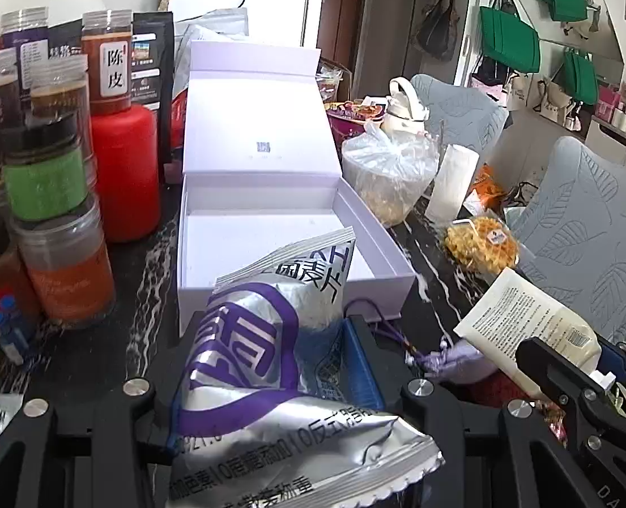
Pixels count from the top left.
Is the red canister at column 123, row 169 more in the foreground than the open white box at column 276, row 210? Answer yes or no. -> yes
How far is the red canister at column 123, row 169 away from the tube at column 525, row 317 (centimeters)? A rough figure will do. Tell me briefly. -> I'd say 38 centimetres.
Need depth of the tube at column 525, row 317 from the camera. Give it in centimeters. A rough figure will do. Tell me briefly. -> Roughly 17 centimetres.
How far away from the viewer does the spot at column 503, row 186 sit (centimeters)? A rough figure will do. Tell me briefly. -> The spot at column 503, row 186 sits about 220 centimetres away.
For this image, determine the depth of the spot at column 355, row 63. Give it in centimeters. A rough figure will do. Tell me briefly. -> Maybe 355 centimetres.
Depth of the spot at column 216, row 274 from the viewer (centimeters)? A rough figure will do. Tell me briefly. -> Depth: 36 centimetres.
